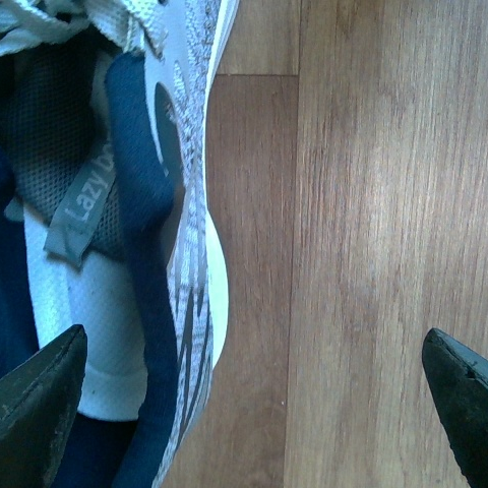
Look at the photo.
Q: how much further forward from the jaw tips to the tongue tag near (84, 208)
[A] 5.1 centimetres
[B] 7.8 centimetres
[C] 18.4 centimetres
[D] 12.0 centimetres
A: [A] 5.1 centimetres
Q: how much do we shift the wrist sideways to center the fingers on the tongue tag near (84, 208)
[A] right: 5.5 centimetres
[B] left: 5.5 centimetres
A: [B] left: 5.5 centimetres
Q: Where does the tongue tag near (84, 208) lie vertically with respect to the gripper's line of approach, according to the wrist camera?
A: Up: 1.2 centimetres.
